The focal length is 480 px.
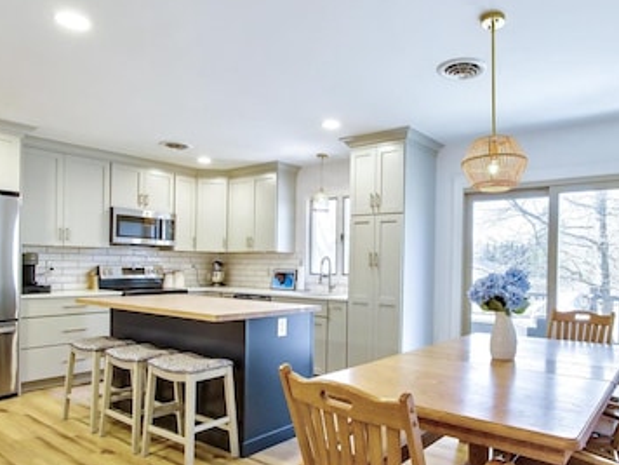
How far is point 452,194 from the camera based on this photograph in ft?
14.9

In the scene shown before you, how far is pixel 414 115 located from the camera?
3882 mm

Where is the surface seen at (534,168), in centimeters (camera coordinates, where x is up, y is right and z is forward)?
(57, 201, 405)

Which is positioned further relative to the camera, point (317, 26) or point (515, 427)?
point (317, 26)

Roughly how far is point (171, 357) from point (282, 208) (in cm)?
305

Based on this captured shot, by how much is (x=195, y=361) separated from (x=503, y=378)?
6.26 feet

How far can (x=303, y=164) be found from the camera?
19.8 ft

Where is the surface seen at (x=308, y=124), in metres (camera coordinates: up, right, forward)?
(0.92, 0.03, 4.29)

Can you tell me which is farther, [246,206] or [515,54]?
[246,206]

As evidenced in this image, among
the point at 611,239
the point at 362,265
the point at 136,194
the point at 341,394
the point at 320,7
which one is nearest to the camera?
the point at 341,394

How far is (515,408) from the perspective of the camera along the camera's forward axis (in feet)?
4.77

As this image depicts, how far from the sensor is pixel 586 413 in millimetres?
1384

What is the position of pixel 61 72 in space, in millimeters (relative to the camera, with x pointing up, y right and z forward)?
(1002, -1543, 3413)

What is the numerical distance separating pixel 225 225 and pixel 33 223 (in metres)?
2.05

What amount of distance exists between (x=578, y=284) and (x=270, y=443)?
2.81 metres

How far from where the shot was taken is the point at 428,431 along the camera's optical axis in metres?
1.52

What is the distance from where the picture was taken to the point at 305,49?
2844 millimetres

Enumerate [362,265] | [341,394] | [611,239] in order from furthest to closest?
[362,265], [611,239], [341,394]

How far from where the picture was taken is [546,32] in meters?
2.42

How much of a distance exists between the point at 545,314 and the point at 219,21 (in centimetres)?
336

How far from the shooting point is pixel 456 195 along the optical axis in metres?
4.52

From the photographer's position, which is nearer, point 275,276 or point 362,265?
point 362,265

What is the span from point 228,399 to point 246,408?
0.18 m
